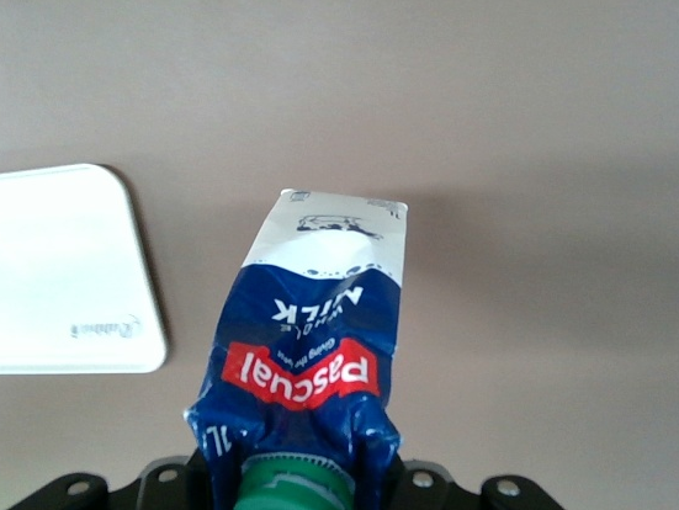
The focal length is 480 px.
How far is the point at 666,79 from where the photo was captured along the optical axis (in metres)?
0.346

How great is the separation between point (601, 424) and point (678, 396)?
2.68 inches

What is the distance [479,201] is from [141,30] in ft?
1.042

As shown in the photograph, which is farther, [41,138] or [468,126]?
[41,138]

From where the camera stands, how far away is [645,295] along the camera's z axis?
39.7 cm

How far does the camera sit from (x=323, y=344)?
0.488 ft

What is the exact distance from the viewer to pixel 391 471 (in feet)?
0.383

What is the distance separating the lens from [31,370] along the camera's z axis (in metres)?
0.542

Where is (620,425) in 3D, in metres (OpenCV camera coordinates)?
(0.261, 0.159, 0.438)

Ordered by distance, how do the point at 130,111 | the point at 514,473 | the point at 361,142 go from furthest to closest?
the point at 514,473 → the point at 130,111 → the point at 361,142

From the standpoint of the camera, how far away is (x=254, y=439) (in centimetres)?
12.3

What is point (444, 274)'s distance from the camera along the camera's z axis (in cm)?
42.1

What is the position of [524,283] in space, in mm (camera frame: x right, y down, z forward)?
(159, 25, 412)

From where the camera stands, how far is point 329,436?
12.6cm

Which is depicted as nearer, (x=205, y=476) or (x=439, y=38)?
(x=205, y=476)

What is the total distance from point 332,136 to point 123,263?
247 millimetres

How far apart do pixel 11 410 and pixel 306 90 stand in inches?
20.84

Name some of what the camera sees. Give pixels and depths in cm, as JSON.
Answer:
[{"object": "green cap", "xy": [298, 508], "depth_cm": 11.2}]
